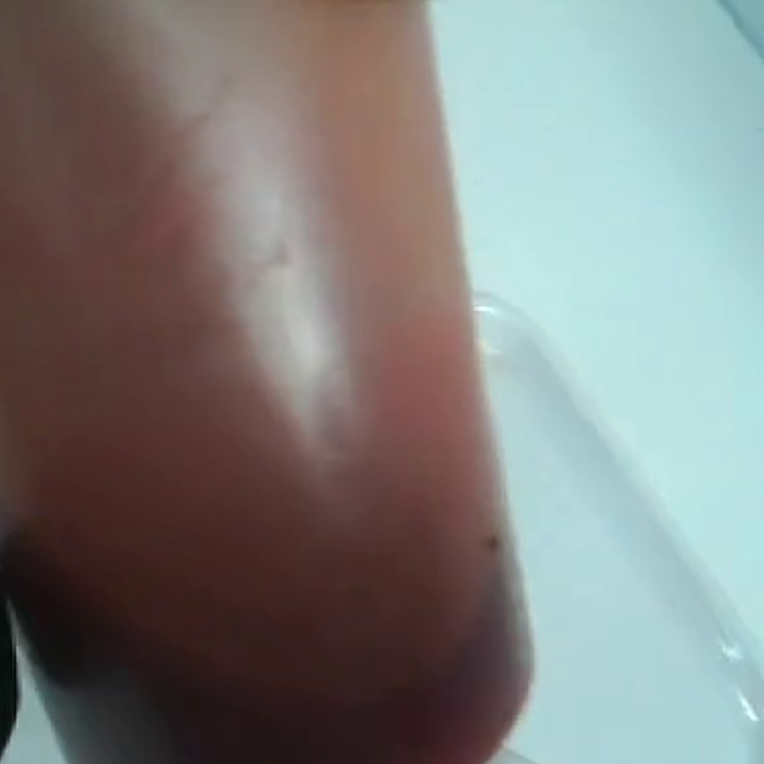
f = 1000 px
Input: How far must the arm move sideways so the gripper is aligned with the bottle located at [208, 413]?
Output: For the bottle located at [208, 413]: 2.0 centimeters to the left.
